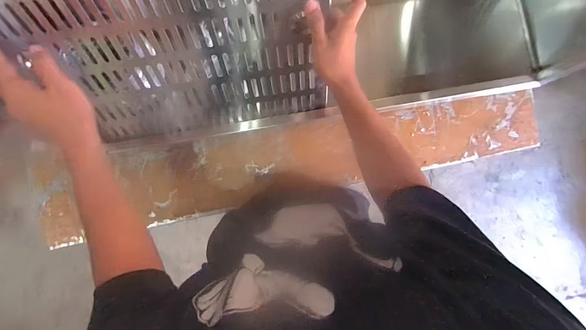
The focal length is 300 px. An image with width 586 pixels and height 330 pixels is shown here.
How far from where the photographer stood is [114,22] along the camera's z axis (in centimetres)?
61.7

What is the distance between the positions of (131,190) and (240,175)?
0.847 feet

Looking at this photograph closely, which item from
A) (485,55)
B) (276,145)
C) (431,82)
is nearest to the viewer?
(276,145)

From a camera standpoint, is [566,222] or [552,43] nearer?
[552,43]

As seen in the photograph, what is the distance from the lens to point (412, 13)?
47.98 inches

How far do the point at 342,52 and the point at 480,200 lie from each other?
4.717ft

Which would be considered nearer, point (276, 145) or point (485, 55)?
point (276, 145)

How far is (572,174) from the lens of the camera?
1537mm

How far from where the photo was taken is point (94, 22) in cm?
60.7

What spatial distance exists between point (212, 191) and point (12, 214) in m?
1.66

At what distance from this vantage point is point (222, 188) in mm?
718

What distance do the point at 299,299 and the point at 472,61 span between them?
1122 mm

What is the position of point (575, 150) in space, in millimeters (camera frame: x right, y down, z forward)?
(1380, -72, 1490)

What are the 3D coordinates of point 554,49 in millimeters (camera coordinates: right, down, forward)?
(686, -304, 801)

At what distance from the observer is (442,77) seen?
4.078ft

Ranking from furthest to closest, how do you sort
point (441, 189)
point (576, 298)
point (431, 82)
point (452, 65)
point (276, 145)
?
point (576, 298), point (441, 189), point (431, 82), point (452, 65), point (276, 145)

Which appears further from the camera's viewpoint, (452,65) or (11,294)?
(11,294)

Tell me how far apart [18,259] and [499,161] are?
266.7 cm

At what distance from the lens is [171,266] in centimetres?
147.7

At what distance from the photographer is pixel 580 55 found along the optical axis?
734 mm

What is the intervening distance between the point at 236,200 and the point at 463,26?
38.56 inches

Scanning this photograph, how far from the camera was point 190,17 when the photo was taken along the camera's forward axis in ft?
2.09

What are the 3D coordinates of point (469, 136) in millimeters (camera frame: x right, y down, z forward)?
(435, -69, 750)
